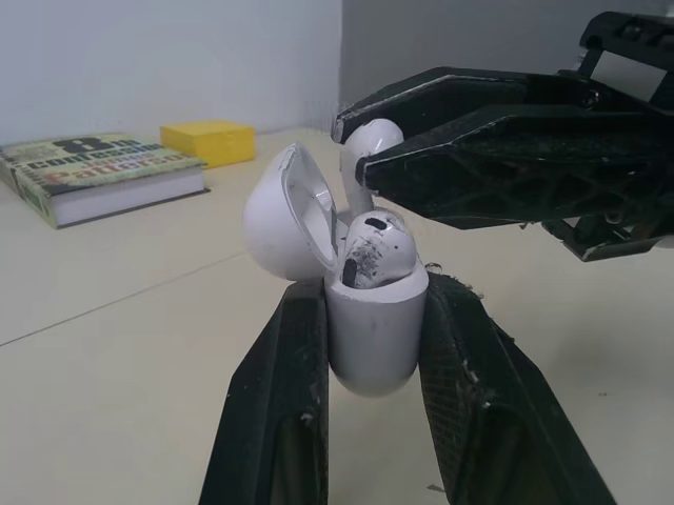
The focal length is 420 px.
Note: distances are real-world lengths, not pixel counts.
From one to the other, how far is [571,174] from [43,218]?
1.487ft

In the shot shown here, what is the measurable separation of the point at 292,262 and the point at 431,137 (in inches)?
1.51

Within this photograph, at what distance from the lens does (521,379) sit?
0.063 meters

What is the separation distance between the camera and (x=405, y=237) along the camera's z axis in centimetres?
7.9

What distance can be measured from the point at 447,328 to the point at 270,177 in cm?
4.3

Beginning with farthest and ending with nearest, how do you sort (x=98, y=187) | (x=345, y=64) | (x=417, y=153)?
(x=345, y=64) → (x=98, y=187) → (x=417, y=153)

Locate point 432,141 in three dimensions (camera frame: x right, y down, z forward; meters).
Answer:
(0.019, -0.023, 0.083)

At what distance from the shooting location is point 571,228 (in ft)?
0.397

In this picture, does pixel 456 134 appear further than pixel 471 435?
Yes

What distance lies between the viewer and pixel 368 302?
0.237 feet

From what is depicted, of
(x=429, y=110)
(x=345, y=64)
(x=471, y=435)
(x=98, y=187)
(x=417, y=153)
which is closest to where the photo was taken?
(x=471, y=435)

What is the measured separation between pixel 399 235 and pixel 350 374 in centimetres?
2.9

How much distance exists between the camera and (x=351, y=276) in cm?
7.6

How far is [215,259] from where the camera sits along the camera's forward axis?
337 millimetres

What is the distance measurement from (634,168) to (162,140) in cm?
60.1

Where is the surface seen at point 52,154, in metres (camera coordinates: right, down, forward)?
(-0.334, -0.116, 0.476)

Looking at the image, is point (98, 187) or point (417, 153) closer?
point (417, 153)

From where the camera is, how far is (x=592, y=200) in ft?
0.313

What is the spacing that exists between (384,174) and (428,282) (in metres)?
0.024

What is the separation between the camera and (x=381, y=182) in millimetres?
86

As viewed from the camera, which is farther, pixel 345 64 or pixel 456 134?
pixel 345 64

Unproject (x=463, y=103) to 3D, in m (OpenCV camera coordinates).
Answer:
(0.032, -0.039, 0.107)

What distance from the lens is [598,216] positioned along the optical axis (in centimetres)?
11.3
